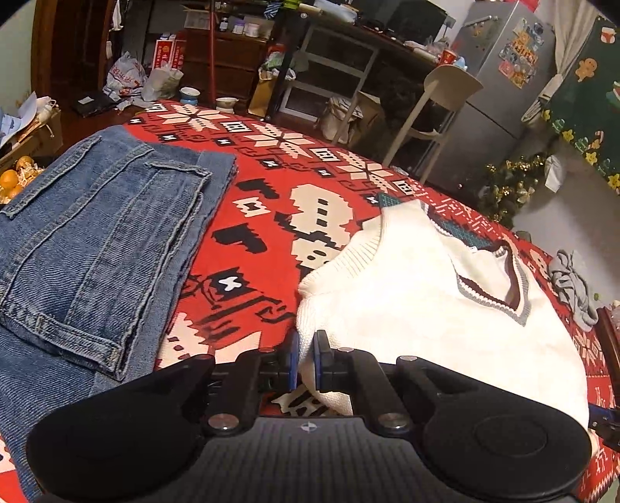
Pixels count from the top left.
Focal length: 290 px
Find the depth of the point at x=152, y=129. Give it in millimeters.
Maybe 287 mm.

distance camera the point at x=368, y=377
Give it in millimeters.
83 mm.

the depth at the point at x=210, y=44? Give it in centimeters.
About 114.6 cm.

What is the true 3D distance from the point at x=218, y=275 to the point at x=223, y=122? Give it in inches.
Looks like 10.3 in.

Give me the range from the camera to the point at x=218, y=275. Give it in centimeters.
About 19.7 cm from the camera.

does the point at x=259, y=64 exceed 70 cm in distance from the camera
yes

